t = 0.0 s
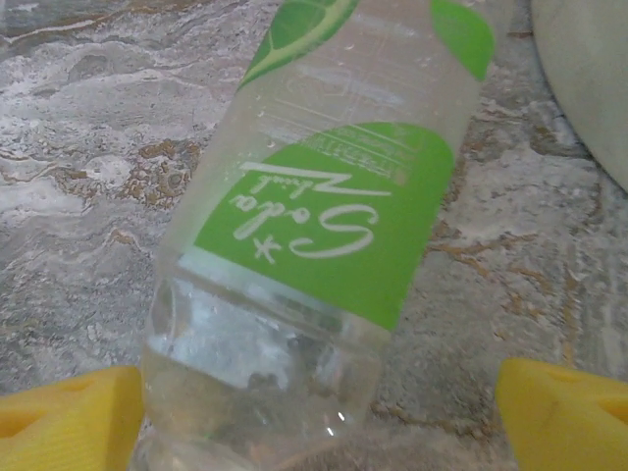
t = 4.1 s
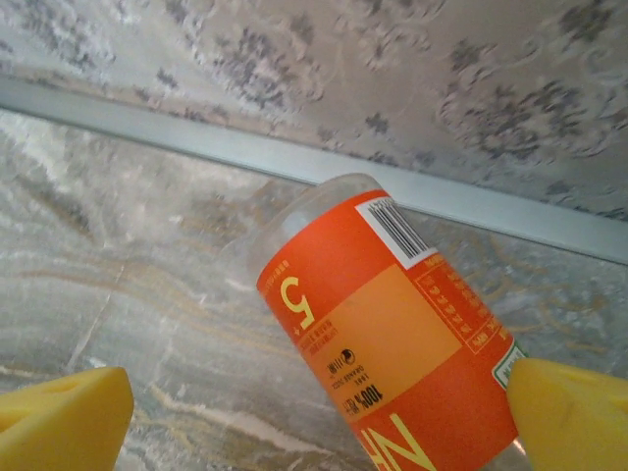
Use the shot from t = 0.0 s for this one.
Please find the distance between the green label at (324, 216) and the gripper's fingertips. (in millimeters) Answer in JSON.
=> {"answer_mm": 44}
